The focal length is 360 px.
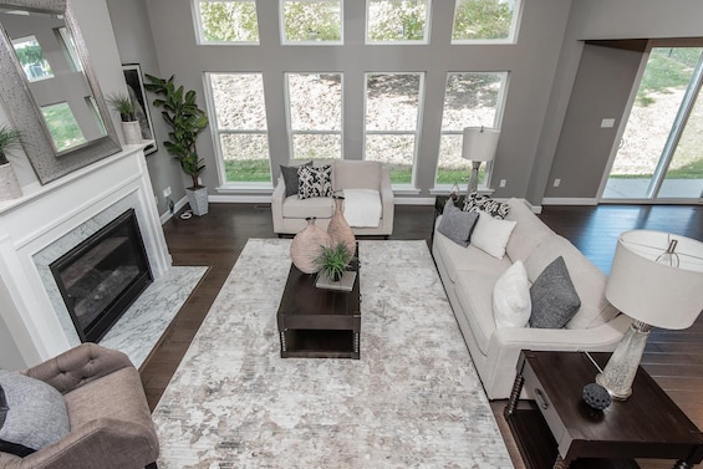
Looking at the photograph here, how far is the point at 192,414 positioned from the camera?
7.62ft

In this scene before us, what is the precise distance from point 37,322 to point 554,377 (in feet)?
10.5

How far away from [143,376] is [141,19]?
165 inches

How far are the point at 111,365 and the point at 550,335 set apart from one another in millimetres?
2560

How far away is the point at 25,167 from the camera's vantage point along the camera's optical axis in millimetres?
2303

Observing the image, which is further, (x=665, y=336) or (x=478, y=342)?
(x=665, y=336)

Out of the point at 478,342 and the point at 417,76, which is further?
the point at 417,76

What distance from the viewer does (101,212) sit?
292 centimetres

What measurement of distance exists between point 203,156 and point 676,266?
536cm

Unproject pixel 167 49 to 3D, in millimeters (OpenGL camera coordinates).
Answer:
(-2457, 2474, -4622)

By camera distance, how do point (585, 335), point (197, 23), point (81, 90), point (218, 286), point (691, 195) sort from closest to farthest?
1. point (585, 335)
2. point (81, 90)
3. point (218, 286)
4. point (197, 23)
5. point (691, 195)

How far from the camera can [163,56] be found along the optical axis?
4.67 meters

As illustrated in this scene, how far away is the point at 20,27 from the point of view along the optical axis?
7.29 feet

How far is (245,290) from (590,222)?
4.63m

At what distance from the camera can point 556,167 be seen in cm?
530

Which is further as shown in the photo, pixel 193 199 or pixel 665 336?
pixel 193 199

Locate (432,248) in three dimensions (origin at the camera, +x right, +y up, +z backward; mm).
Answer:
(925, -152, -4170)

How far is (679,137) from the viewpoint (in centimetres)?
515

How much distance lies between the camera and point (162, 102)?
4643 mm

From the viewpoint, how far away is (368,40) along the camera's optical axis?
15.2ft

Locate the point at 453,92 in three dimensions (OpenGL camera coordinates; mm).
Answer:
(1408, 1971, -4958)

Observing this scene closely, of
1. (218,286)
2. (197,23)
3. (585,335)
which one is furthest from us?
(197,23)

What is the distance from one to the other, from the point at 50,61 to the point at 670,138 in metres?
7.19
